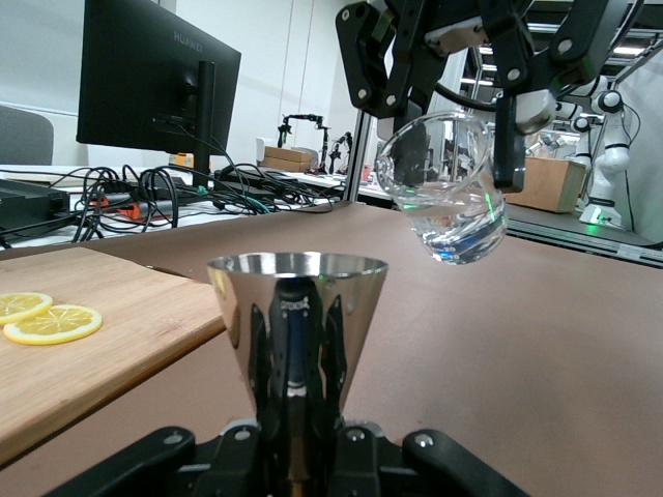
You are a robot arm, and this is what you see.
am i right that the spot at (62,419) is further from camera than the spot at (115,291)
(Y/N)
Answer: N.
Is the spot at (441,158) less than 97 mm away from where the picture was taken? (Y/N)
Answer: N.
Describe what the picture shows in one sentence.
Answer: A robot gripper holds a shiny metal jigger while another robotic gripper holds a tilted clear glass with liquid above a brown work surface, with a cutting board, cables and a monitor nearby.
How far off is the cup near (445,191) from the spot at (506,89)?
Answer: 76 mm.
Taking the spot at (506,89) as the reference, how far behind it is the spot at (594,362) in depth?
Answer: 184 mm.
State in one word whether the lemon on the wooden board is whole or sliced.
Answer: Sliced
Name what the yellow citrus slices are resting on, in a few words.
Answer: A wooden cutting board
